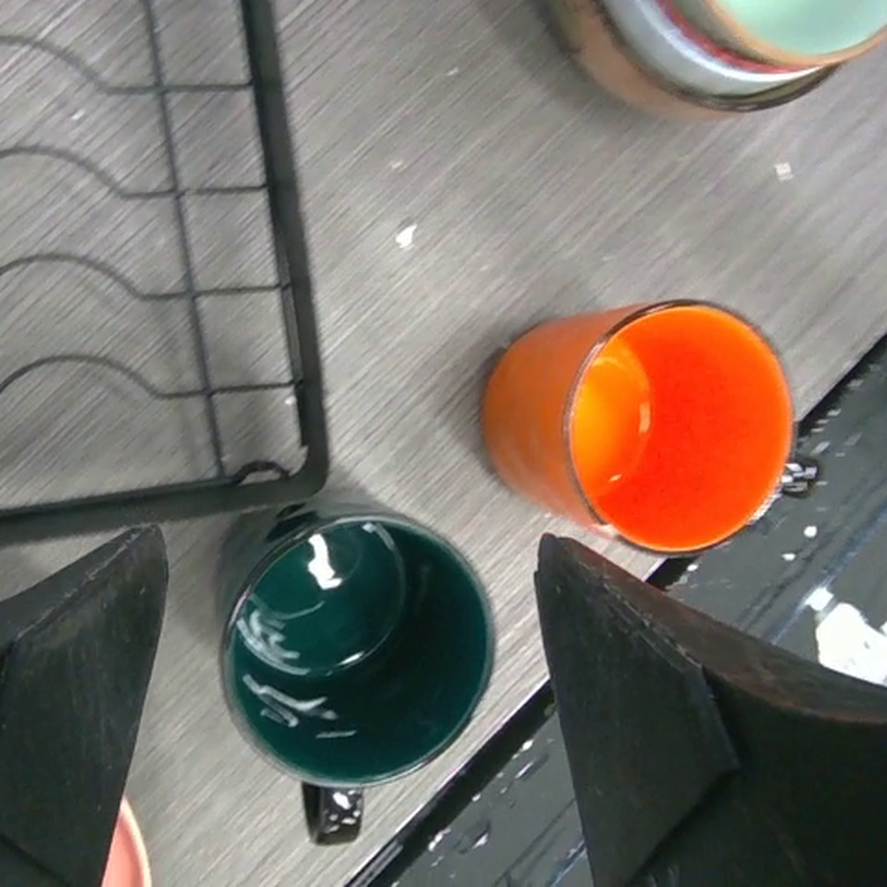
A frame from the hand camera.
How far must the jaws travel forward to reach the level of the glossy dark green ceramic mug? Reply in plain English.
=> 3.2 inches or so.
